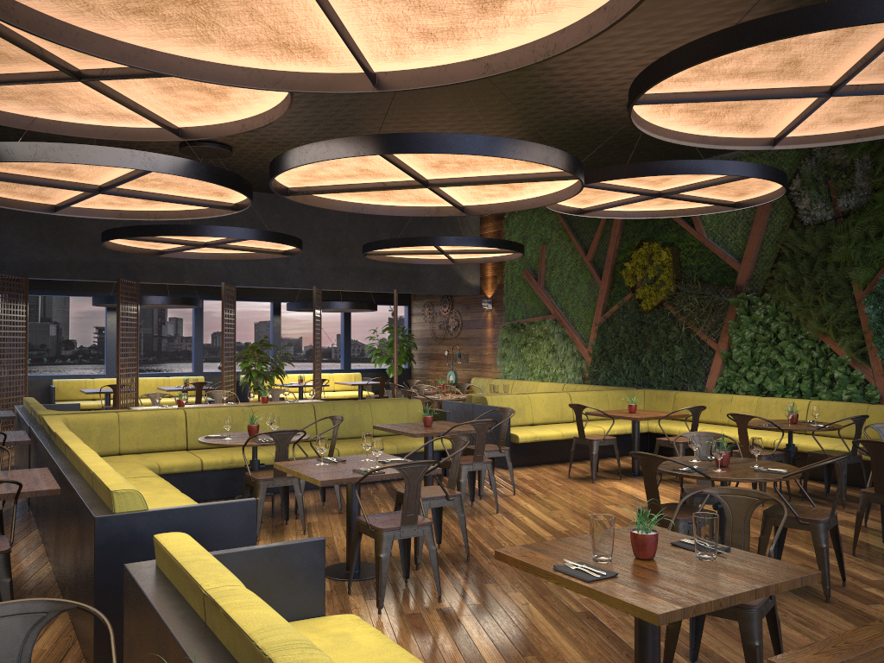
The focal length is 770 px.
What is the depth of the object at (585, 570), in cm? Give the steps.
Opposite edges: (553, 565), (617, 574)
Actual size ≈ 24.5 cm
Size in pixels = √((617 − 553)² + (574 − 565)²) = 65 px
Depth = focal length × actual size / size in pixels = 770 × 24.5 / 65 = 290.2 cm
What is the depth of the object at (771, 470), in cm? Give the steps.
Opposite edges: (753, 468), (789, 472)
Actual size ≈ 24.2 cm
Size in pixels = √((789 − 753)² + (472 − 468)²) = 36 px
Depth = focal length × actual size / size in pixels = 770 × 24.2 / 36 = 517.6 cm
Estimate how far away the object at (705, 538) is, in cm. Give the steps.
Opposite edges: (706, 511), (706, 560)
Actual size ≈ 19.8 cm
Size in pixels = 560 − 511 = 49 px
Depth = focal length × actual size / size in pixels = 770 × 19.8 / 49 = 311.1 cm
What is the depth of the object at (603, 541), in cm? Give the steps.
Opposite edges: (601, 513), (601, 563)
Actual size ≈ 19.9 cm
Size in pixels = 563 − 513 = 50 px
Depth = focal length × actual size / size in pixels = 770 × 19.9 / 50 = 306.5 cm
